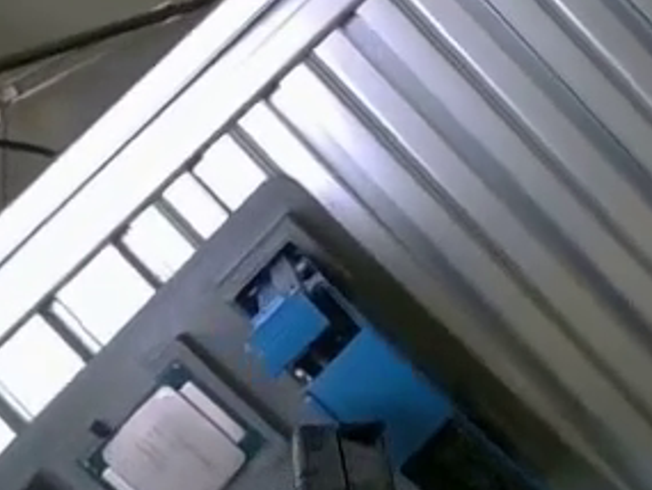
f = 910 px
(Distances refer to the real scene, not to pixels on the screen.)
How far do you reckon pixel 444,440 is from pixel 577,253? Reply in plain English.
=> Best guess: 17.4 cm.
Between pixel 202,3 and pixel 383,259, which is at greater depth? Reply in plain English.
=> Pixel 202,3 is deeper.
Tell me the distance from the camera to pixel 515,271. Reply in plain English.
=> Close to 35.4 cm.
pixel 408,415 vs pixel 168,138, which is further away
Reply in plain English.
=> Pixel 168,138 is the farther one.
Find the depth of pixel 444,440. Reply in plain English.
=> Roughly 20.0 cm from the viewpoint.
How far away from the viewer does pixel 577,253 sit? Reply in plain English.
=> Estimated at 35.4 cm.
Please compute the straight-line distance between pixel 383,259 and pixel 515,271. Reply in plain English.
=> The distance is about 5.1 cm.
